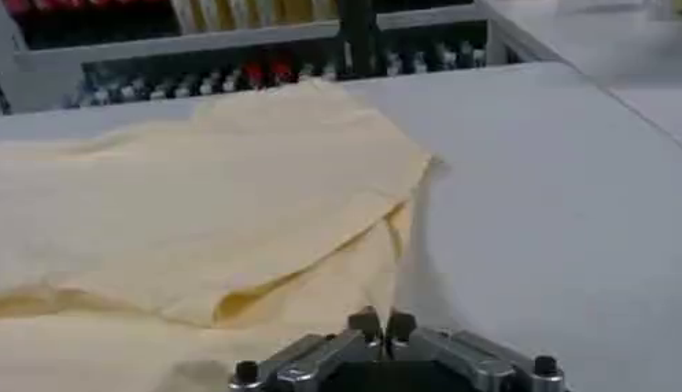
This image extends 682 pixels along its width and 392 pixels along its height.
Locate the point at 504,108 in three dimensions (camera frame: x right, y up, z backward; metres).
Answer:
(0.160, 0.085, -0.442)

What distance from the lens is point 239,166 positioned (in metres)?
0.397

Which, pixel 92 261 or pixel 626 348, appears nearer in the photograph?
pixel 626 348

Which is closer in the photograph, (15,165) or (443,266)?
(443,266)

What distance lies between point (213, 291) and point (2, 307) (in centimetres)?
13.0

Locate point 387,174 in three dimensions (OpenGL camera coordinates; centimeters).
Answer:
(3.6, 1.6, -35.2)

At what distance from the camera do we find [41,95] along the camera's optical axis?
4.628 feet

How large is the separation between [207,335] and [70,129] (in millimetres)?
407

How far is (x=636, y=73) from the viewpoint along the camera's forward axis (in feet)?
1.606

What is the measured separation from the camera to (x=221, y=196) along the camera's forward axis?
0.355 m

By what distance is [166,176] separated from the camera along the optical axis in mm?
398

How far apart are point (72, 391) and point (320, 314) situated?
0.120m

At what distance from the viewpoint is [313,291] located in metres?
0.250

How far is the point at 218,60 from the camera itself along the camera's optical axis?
149.1cm

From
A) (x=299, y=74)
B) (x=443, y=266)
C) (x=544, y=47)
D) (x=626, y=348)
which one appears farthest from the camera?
(x=299, y=74)

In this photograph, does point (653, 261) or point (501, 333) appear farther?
point (653, 261)

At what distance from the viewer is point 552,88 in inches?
18.70

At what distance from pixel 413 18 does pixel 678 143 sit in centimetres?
95.4

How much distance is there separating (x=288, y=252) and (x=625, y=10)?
0.778 m

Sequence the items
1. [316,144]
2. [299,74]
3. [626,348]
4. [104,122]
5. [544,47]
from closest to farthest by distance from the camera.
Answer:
[626,348], [316,144], [104,122], [544,47], [299,74]

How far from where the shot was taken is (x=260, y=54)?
143.6 cm

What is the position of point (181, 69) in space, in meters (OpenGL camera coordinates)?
(-0.503, 0.401, -1.507)

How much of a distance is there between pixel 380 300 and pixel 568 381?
96mm
